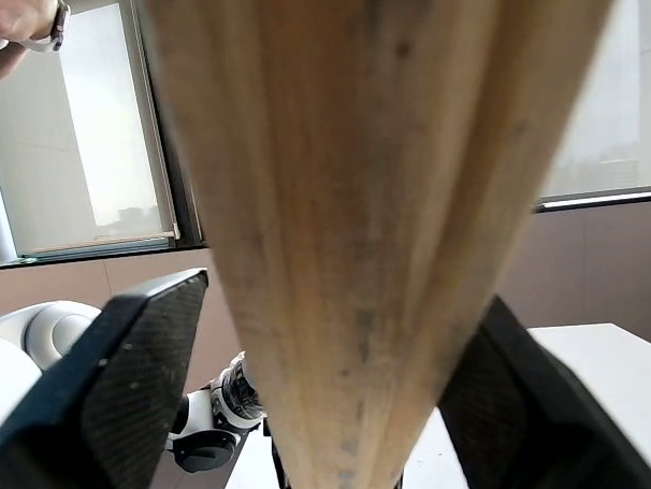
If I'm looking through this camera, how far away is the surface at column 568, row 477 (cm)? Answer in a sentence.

In camera coordinates, the surface at column 568, row 477 has a depth of 5.0cm.

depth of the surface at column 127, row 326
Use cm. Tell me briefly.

The surface at column 127, row 326 sits 6.3cm from the camera.

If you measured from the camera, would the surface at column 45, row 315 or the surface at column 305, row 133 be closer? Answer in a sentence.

Between the surface at column 45, row 315 and the surface at column 305, row 133, the one that comes first in depth is the surface at column 305, row 133.

